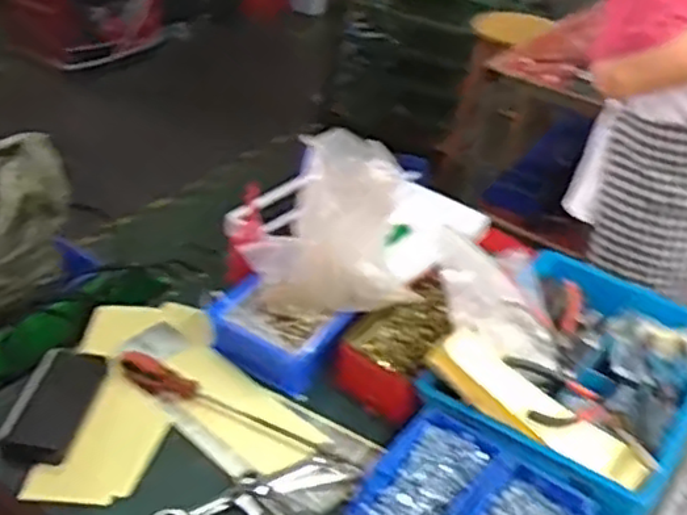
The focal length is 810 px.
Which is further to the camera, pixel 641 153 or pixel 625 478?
pixel 641 153

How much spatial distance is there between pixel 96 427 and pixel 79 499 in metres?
0.100

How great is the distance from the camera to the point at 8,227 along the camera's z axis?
1668 mm

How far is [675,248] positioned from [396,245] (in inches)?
17.43

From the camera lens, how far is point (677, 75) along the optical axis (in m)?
1.038

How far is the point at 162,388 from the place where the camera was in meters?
0.974

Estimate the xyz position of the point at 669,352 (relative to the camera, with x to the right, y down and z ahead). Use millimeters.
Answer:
(414, 121, 1018)

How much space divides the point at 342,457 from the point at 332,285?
21.8 cm

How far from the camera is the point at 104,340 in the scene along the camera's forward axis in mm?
1038

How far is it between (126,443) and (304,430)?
0.202 m

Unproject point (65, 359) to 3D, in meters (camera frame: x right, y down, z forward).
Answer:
(-0.338, 0.124, 0.983)

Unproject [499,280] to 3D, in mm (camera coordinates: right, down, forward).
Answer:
(196, 29, 1008)

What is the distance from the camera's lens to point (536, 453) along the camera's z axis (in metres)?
0.865

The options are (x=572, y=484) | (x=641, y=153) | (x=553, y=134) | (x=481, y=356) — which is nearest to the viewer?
(x=572, y=484)

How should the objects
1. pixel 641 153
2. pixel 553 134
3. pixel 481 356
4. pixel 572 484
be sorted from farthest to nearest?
pixel 553 134 → pixel 641 153 → pixel 481 356 → pixel 572 484

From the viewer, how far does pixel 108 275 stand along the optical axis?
1.728 metres

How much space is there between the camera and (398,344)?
3.450 ft

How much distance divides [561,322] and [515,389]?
0.154 meters

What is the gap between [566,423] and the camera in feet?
2.974

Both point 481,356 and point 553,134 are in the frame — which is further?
point 553,134

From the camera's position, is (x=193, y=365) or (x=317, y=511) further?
(x=193, y=365)

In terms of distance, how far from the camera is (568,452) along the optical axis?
877mm
